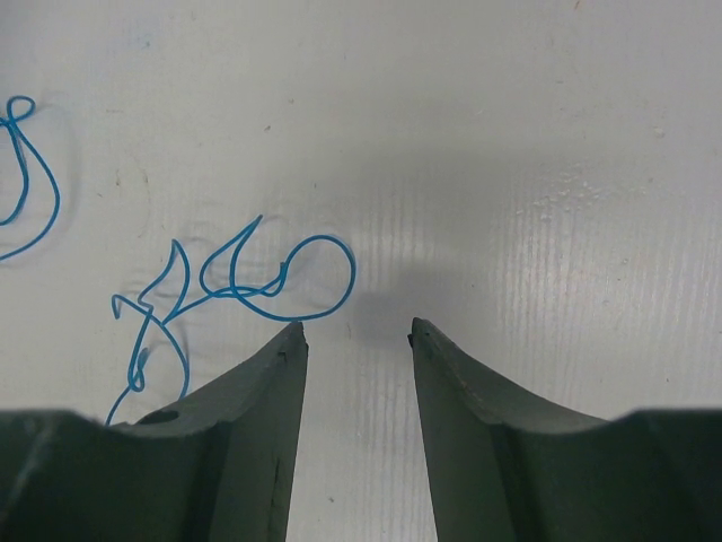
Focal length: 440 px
| closest between point (200, 158) and point (525, 158) | point (525, 158) |
| closest between point (266, 448) and point (681, 356) | point (266, 448) |
| measured distance point (681, 356) to point (525, 158) | 4.0 inches |
